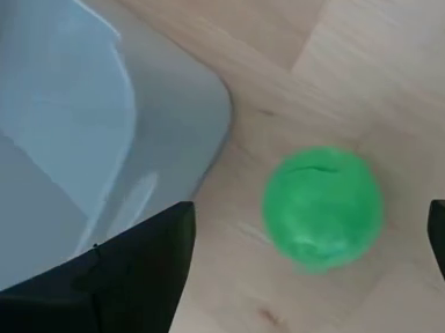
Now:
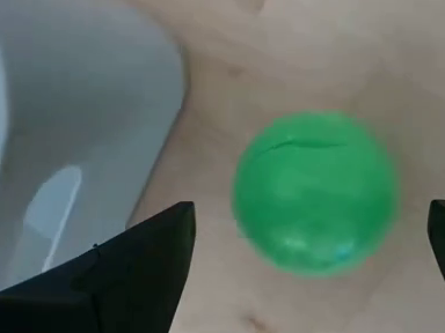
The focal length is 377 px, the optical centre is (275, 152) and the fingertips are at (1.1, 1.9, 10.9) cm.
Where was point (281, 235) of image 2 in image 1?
[294, 234]
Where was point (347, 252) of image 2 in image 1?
[341, 248]
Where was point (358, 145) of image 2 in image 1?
[354, 170]
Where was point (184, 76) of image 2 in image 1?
[231, 116]
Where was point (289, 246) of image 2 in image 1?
[299, 243]
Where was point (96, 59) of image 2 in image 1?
[178, 101]
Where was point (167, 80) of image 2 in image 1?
[219, 117]
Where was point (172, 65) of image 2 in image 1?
[223, 106]
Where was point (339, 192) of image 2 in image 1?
[336, 201]
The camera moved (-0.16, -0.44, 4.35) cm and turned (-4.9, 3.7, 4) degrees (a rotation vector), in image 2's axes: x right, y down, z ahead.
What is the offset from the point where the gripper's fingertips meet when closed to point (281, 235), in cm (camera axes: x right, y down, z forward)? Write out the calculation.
In image 1: (294, 234)
Lens distortion: small
Corrected for the turn = (294, 234) rotated by (4.9, -3.7, -4) degrees = (274, 200)
Parallax in y = 200 − 235 = -35 px
Pixels from centre = 200 − 152 = 48 px
Depth = (focal length × move down − pixels from centre × move ahead) / parallax = (377 × (-0.44) − 48 × 4.35) / (-35) = (-165.88 − 208.8) / (-35) = -374.68 / (-35) = 10.7 cm
Right of the camera = (x − centre x) × depth / focal length = (281 − 275) × 10.7 / 377 = 0.2 cm
Down from the camera = (y − centre y) × depth / focal length = (235 − 152) × 10.7 / 377 = 2.4 cm
From the fingertips = (right, down, depth) − fingertips = (0.2, 2.4, 10.7) − (1.1, 1.9, 10.9) = (-0.9, 0.5, -0.2) cm
If I closed now, would that point be between the fingertips? yes
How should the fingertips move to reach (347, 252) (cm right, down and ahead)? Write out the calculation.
In image 1: (341, 248)
Lens distortion: small
Corrected for the turn = (341, 248) rotated by (4.9, -3.7, -4) degrees = (320, 210)
Parallax in y = 210 − 252 = -42 px
Pixels from centre = 210 − 152 = 58 px
Depth = (focal length × move down − pixels from centre × move ahead) / parallax = (377 × (-0.44) − 58 × 4.35) / (-42) = (-165.88 − 252.3) / (-42) = -418.18 / (-42) = 10.0 cm
Right of the camera = (x − centre x) × depth / focal length = (347 − 275) × 10.0 / 377 = 1.9 cm
Down from the camera = (y − centre y) × depth / focal length = (252 − 152) × 10.0 / 377 = 2.7 cm
From the fingertips = (right, down, depth) − fingertips = (1.9, 2.7, 10.0) − (1.1, 1.9, 10.9) = (0.8, 0.8, -0.9) cm
If I closed now, would that point be between the fingertips? yes
